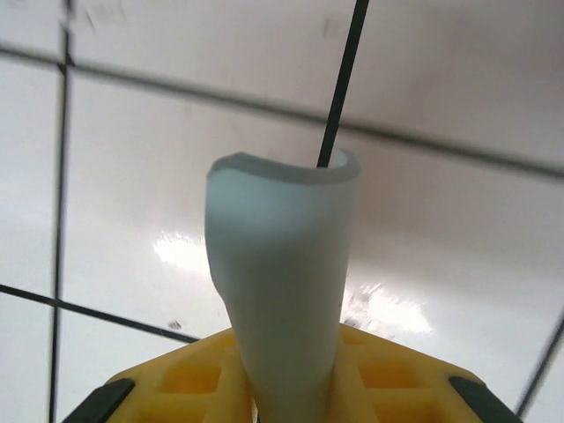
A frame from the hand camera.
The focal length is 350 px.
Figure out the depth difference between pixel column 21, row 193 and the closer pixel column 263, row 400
7.1 centimeters.
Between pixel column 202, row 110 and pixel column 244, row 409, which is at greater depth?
Pixel column 202, row 110.
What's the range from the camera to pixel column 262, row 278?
5.8 centimeters.
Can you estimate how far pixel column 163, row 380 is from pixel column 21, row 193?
11.9 centimeters.
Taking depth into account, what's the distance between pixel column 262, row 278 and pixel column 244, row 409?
2.5 centimeters.
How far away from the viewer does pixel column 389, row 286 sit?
13.0 centimeters.
